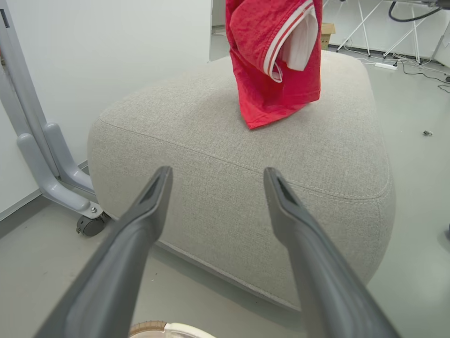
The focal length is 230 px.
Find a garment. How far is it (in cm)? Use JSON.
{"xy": [272, 26], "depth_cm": 29.5}
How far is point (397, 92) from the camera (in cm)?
181.9
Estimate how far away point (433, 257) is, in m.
0.588
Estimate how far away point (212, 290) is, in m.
0.496
